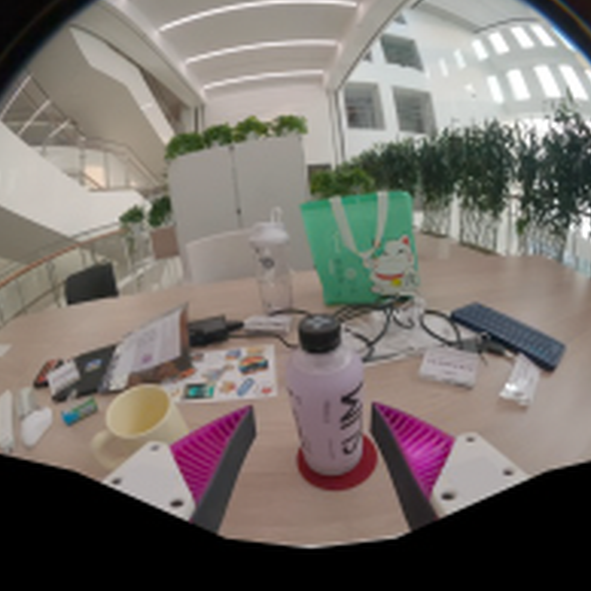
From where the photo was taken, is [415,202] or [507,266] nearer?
[507,266]

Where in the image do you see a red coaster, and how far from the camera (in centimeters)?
(336, 482), 22.1 centimeters

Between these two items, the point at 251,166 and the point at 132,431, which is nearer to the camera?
the point at 132,431

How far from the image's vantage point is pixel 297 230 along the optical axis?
9.464 ft

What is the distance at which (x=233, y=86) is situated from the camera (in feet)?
20.321

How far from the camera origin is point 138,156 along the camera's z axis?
4.782 m

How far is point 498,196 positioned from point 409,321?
2601 millimetres

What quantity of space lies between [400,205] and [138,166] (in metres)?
6.653

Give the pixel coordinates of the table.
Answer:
(549,394)

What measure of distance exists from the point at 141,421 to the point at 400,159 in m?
4.370

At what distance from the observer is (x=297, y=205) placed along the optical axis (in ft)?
9.182

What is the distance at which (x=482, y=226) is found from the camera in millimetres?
2428

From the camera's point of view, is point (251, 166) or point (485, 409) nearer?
point (485, 409)

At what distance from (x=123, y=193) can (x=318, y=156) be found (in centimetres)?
537.2

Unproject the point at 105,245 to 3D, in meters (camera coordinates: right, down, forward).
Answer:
(-3.542, -0.962, 3.904)

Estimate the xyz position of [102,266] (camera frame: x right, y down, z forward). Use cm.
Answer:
(-118.7, -18.9, 129.3)

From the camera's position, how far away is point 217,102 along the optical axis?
6.357 metres

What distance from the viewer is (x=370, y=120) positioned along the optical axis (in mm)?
6137

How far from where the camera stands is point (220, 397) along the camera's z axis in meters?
0.372
